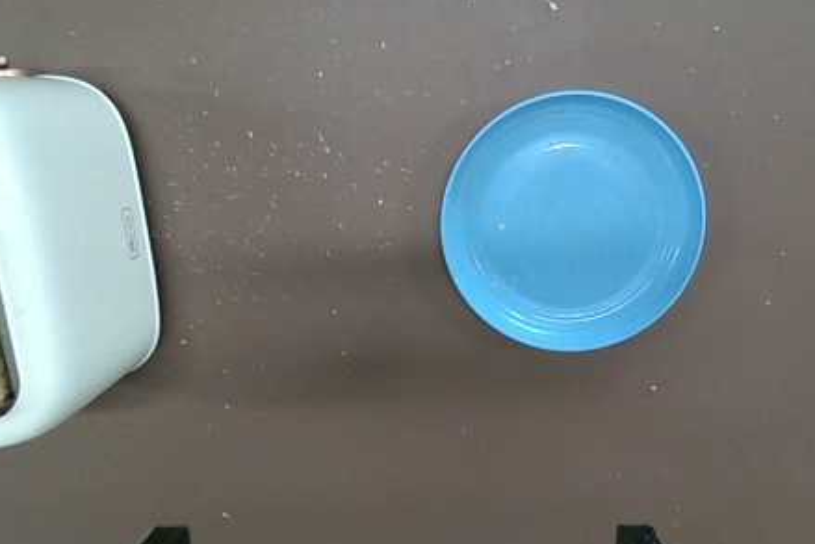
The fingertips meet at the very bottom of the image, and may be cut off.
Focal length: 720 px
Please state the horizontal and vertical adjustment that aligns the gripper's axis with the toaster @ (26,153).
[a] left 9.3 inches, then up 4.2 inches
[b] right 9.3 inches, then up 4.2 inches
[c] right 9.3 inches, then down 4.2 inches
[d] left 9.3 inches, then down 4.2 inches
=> [a]
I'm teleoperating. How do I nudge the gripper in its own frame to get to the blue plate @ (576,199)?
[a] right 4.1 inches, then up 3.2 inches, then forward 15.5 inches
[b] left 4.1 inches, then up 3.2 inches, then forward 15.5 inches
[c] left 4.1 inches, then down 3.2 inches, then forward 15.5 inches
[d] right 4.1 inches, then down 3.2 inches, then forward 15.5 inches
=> [a]
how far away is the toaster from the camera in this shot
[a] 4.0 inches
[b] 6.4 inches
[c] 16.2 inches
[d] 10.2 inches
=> [c]
